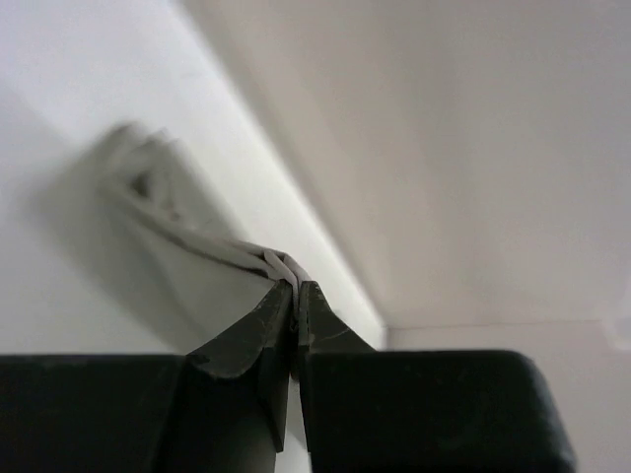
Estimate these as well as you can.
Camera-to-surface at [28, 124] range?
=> 320 mm
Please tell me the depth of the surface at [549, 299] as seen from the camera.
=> 819 mm
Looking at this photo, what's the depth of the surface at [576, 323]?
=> 857 mm
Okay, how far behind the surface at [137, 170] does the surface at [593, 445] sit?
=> 337 mm
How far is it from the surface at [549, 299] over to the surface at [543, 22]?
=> 592 mm
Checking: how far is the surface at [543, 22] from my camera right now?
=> 424 mm
